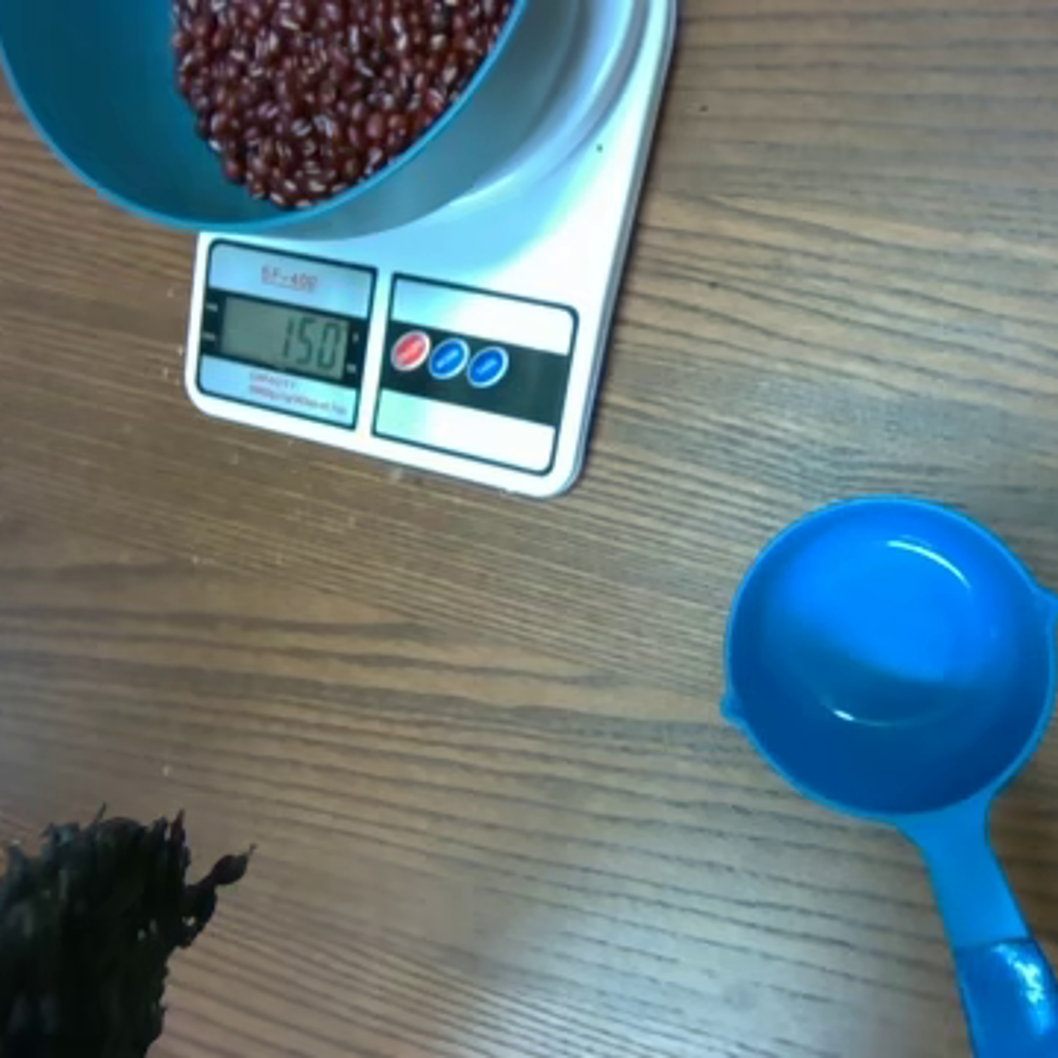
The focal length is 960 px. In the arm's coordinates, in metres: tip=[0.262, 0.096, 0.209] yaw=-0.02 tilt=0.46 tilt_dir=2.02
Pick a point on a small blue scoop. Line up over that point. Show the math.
Small blue scoop: pixel (891, 633)
Where the gripper would land: (797, 631)
Error right in the picture ≈ 0.027 m
Error up in the picture ≈ -0.001 m
Picture right, in the arm's axes = (cos(yaw), sin(yaw)) = (cos(-0.02), sin(-0.02)) = (1.000, -0.020)
Picture up, in the arm's axes = (-sin(yaw), cos(yaw)) = (0.020, 1.000)
Move = error right * picture right + error up * picture up = 0.027 * (1.000, -0.020) + (-0.001) * (0.020, 1.000) = (0.027, -0.002) m
Target = tip + move = (0.262, 0.096) + (0.027, -0.002) = (0.289, 0.094) m
Length of the move = sqrt(0.027^2 + (-0.002)^2) = 0.027 m
Lined up already (within 0.02 m)? 0.027 >= 0.02, so no
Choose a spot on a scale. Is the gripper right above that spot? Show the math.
Scale: pixel (404, 342)
Where the gripper would land: (797, 631)
Error right in the picture ≈ -0.134 m
Error up in the picture ≈ 0.091 m
Picture right, in the arm's axes = (cos(yaw), sin(yaw)) = (cos(-0.02), sin(-0.02)) = (1.000, -0.020)
Picture up, in the arm's axes = (-sin(yaw), cos(yaw)) = (0.020, 1.000)
Move = error right * picture right + error up * picture up = -0.134 * (1.000, -0.020) + 0.091 * (0.020, 1.000) = (-0.132, 0.094) m
Target = tip + move = (0.262, 0.096) + (-0.132, 0.094) = (0.130, 0.190) m
Length of the move = sqrt((-0.132)^2 + 0.094^2) = 0.162 m
Lined up (within 0.02 m)? 0.162 >= 0.02, so no
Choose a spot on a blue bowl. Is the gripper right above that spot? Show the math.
Blue bowl: pixel (83, 48)
Where the gripper would land: (797, 631)
Error right in the picture ≈ -0.207 m
Error up in the picture ≈ 0.172 m
Picture right, in the arm's axes = (cos(yaw), sin(yaw)) = (cos(-0.02), sin(-0.02)) = (1.000, -0.020)
Picture up, in the arm's axes = (-sin(yaw), cos(yaw)) = (0.020, 1.000)
Move = error right * picture right + error up * picture up = -0.207 * (1.000, -0.020) + 0.172 * (0.020, 1.000) = (-0.204, 0.176) m
Target = tip + move = (0.262, 0.096) + (-0.204, 0.176) = (0.058, 0.272) m
Length of the move = sqrt((-0.204)^2 + 0.176^2) = 0.269 m
Lined up (within 0.02 m)? 0.269 >= 0.02, so no
